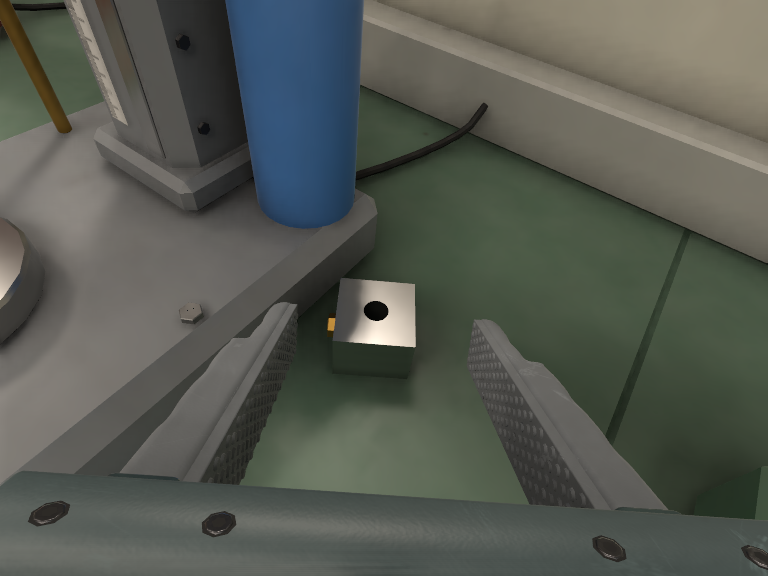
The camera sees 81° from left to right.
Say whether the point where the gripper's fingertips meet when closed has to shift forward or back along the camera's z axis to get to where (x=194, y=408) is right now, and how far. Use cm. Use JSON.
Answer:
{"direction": "back", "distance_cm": 9.5}

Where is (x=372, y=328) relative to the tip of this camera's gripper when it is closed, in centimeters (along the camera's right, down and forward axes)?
(-0.7, 0.3, 6.8)

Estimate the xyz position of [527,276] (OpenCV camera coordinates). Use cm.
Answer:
(11.9, -1.0, 37.1)

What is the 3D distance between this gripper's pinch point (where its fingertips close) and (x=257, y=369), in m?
0.080

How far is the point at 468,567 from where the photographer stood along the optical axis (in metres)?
0.062

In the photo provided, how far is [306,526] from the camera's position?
0.218 feet

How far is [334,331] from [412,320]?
50mm

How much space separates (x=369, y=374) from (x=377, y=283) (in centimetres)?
6.1

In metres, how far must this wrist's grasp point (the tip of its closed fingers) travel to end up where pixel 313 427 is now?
0.101

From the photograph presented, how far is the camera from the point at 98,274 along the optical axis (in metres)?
0.258

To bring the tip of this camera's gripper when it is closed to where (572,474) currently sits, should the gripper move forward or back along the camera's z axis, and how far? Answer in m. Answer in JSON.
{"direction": "back", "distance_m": 0.104}

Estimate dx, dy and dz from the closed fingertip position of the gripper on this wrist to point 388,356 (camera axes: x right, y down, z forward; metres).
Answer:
(0.003, 0.021, 0.072)

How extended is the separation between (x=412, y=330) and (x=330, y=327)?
54 mm

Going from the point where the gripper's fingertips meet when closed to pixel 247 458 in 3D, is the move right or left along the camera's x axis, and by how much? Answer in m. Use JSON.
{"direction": "left", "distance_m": 0.038}

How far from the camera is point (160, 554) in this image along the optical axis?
6.0 cm

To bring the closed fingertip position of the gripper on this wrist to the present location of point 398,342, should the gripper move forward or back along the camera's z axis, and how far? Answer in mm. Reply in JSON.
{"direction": "forward", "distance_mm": 63}

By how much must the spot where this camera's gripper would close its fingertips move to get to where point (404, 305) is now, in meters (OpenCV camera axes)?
(0.013, -0.011, 0.082)

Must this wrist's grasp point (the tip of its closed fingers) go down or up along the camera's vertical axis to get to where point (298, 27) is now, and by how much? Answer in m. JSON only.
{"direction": "up", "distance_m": 0.140}

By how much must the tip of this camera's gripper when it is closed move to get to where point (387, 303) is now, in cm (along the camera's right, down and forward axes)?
(0.2, -1.2, 8.2)

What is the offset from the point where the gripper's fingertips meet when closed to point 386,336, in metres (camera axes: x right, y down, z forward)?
(0.001, 0.007, 0.065)
